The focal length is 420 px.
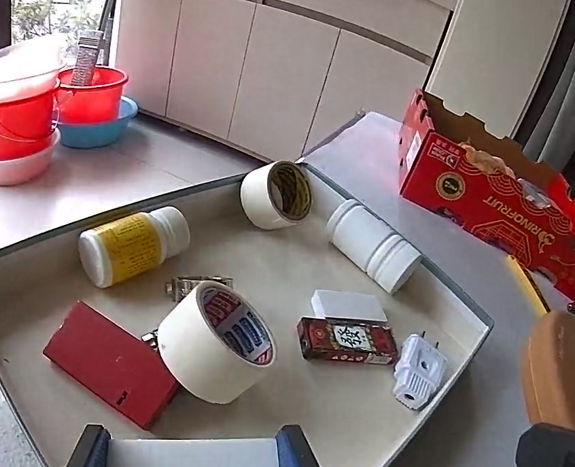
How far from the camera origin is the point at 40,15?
1254 millimetres

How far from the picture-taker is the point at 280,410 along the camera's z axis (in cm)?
20.3

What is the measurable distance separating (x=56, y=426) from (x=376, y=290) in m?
0.24

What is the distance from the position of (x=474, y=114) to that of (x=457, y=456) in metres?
1.02

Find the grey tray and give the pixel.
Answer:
(276, 434)

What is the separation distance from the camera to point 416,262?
11.70 inches

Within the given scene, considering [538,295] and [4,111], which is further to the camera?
[4,111]

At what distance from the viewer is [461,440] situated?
0.23 meters

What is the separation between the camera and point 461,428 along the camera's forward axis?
0.24m

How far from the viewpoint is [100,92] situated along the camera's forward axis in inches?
51.52

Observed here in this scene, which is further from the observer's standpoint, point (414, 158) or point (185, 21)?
point (185, 21)

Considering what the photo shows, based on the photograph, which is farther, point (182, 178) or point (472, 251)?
point (182, 178)

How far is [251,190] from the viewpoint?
11.82 inches

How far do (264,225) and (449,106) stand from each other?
3.097 feet

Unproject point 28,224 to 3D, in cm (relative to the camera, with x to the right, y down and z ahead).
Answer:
(-71.2, -5.5, 101.4)

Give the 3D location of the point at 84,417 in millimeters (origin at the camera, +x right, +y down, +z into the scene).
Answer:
(-93, 84, 162)

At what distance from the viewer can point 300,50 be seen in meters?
1.27

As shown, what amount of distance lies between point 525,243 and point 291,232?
316 millimetres
